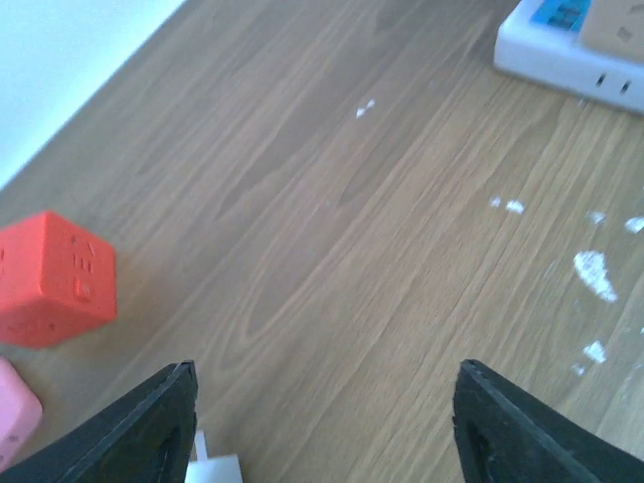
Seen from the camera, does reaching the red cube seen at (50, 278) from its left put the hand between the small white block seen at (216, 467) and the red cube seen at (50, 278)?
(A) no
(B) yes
(A) no
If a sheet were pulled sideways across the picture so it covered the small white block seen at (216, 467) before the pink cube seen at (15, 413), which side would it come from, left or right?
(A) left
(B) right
(B) right
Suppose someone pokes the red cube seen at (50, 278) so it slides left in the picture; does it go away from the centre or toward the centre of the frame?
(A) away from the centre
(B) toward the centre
(A) away from the centre
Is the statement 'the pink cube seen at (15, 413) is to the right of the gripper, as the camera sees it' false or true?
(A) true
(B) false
(B) false
